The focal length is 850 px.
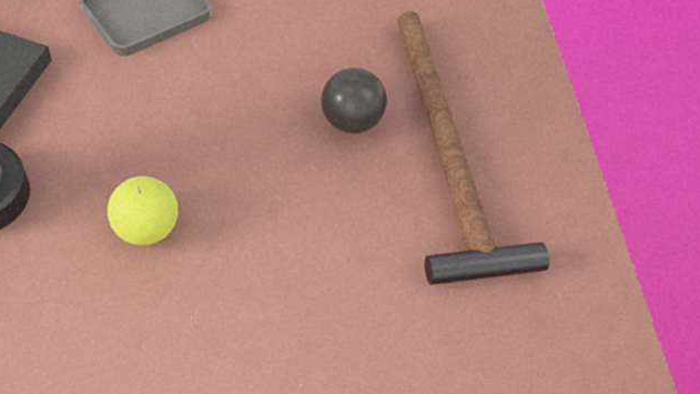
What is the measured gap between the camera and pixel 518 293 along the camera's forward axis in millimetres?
787

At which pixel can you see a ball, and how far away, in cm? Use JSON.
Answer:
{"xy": [354, 100], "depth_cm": 81.9}

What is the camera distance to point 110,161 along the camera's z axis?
0.823 metres

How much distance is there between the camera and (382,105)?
2.740ft

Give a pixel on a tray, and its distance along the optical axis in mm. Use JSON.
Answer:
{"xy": [144, 7], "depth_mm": 938}

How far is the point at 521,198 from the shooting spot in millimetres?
847

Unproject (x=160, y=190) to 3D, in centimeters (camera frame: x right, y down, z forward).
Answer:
(-16.9, -0.6, 74.8)

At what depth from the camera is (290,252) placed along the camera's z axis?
2.582 ft

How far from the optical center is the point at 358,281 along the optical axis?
0.778 metres

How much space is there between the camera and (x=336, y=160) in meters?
0.850

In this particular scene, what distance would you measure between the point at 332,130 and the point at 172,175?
6.70 inches

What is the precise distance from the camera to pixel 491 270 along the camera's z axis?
30.49 inches

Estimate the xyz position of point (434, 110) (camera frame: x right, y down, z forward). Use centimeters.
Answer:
(8.6, -8.9, 86.8)

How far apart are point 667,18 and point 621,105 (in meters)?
0.315

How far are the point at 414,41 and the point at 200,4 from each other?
0.247 m
